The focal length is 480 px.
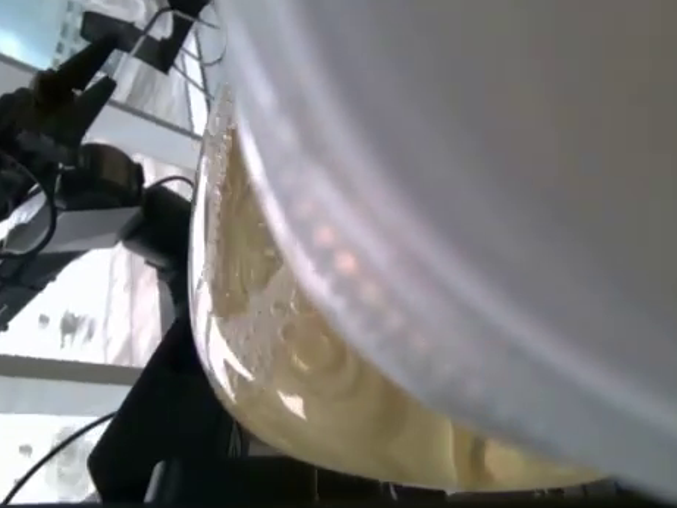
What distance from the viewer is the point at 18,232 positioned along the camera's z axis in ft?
1.763

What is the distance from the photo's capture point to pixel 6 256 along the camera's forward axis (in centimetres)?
55.7

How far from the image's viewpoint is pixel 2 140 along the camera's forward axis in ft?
1.553

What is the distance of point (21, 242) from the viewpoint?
1.784 feet

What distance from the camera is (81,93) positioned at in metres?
0.481
